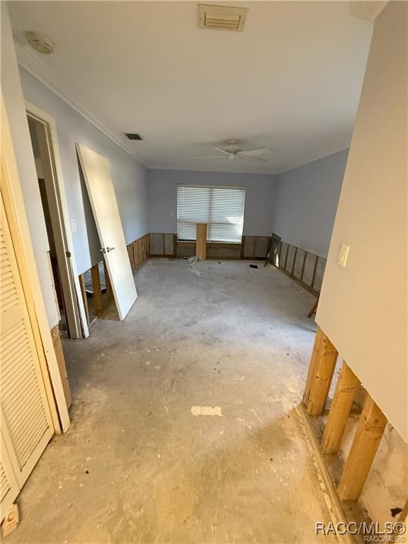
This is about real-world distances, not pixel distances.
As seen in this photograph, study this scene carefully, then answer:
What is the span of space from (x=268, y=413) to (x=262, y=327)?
128 cm

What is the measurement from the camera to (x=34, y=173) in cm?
140

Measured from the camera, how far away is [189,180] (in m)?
6.13

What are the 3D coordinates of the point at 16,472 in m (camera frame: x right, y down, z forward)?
(-0.97, 1.04, 1.19)

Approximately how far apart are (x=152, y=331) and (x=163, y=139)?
281 centimetres

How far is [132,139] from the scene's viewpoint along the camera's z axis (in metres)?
3.61

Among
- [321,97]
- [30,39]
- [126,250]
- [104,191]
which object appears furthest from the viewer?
[126,250]

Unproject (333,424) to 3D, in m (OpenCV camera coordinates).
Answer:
(0.78, 0.92, 1.39)

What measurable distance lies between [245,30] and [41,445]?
270 centimetres

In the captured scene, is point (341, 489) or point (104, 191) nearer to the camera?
point (341, 489)

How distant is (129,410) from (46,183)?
6.84ft

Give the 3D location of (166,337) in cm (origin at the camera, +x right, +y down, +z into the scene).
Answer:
(-44, 75, 266)

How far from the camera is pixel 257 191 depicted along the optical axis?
6.26 metres

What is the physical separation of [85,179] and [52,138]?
0.54m

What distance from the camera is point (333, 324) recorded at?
138 centimetres

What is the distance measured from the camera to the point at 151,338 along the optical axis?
2.63 metres

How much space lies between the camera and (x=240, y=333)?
279 centimetres

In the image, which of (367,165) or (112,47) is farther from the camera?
(112,47)

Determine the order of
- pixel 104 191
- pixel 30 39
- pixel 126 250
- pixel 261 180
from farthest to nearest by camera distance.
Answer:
1. pixel 261 180
2. pixel 126 250
3. pixel 104 191
4. pixel 30 39

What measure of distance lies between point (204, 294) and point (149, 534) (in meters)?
3.03

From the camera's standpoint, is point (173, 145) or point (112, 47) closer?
point (112, 47)

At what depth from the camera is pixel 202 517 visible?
1.15 metres

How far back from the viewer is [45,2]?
1.18 meters
